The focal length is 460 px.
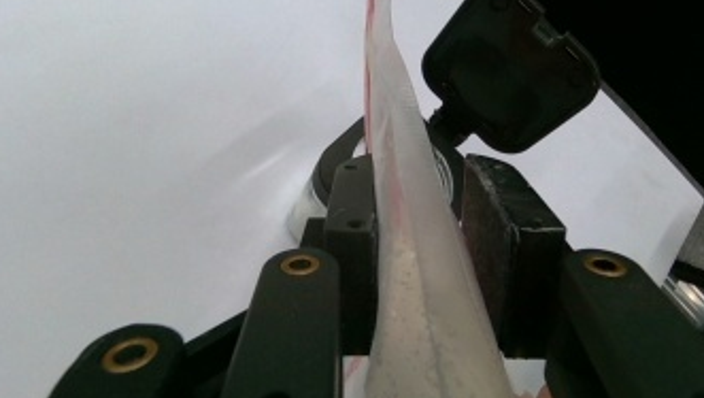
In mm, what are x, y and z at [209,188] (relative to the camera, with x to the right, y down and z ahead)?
(-86, -7, 285)

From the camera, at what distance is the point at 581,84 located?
19.4 cm

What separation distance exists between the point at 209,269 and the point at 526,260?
22.3cm

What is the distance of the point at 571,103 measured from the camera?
0.661ft

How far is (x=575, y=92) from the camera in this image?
0.20 m

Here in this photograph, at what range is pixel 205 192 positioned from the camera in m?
0.28

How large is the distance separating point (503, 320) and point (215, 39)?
0.30 meters

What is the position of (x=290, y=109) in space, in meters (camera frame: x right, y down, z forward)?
(-0.042, -0.062, 0.322)

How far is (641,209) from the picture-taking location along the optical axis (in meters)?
0.40

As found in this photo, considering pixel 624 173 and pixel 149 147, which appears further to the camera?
pixel 624 173

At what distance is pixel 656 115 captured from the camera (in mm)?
1198

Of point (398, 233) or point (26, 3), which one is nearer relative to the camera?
point (398, 233)

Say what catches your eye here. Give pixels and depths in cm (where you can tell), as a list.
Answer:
- bag (405, 145)
- jar (317, 192): 22.9 cm

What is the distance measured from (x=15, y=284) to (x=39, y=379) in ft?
0.16

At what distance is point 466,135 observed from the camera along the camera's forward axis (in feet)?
0.83

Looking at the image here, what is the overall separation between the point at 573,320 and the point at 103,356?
66 mm

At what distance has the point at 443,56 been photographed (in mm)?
233
